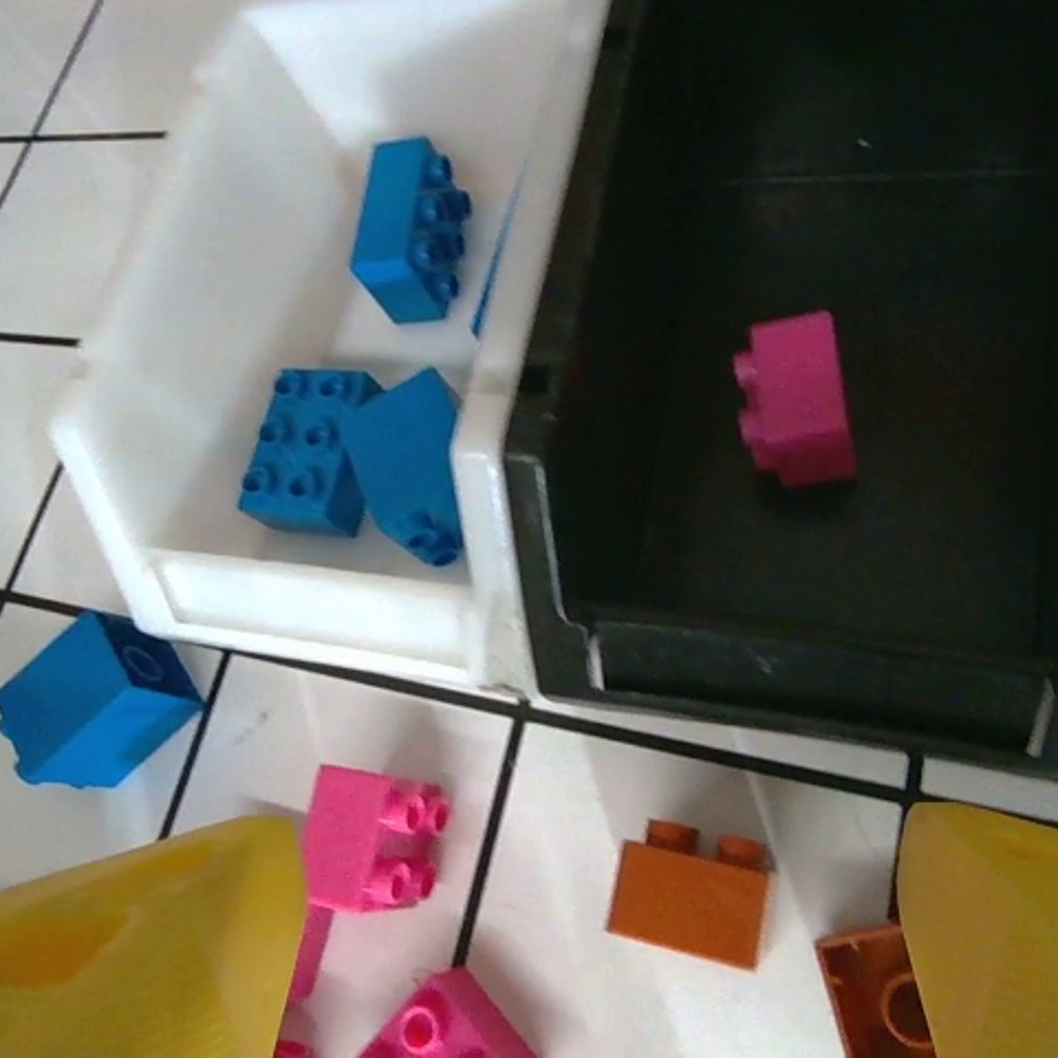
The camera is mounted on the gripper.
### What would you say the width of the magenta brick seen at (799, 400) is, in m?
about 0.025 meters

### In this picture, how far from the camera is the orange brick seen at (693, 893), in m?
about 0.180 meters

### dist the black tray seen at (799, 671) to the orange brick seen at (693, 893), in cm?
about 5.1 centimeters

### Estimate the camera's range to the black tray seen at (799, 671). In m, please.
about 0.180 meters

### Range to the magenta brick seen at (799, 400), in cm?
about 20.5 centimeters

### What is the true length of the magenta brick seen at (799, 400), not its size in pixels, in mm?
about 42 millimeters

